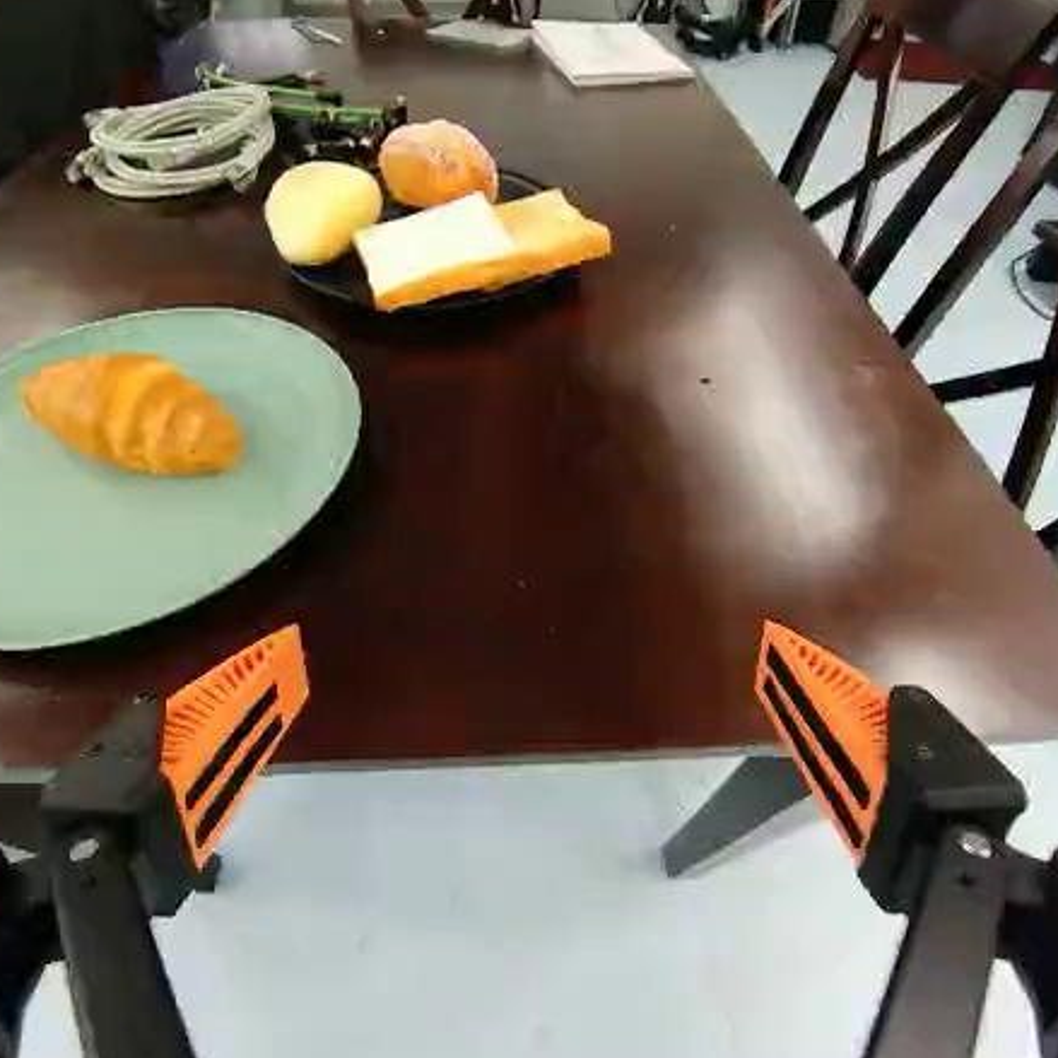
- the croissant at [136, 415] width (real): 6.7 centimetres
- viewer distance to the croissant at [136, 415]: 30.4 centimetres
- the croissant at [136, 415] max extent: 11.1 centimetres
- sensor-to-tabletop at [625, 444] distance: 35.3 centimetres
- the black plate at [312, 280] z-depth: 44.4 centimetres
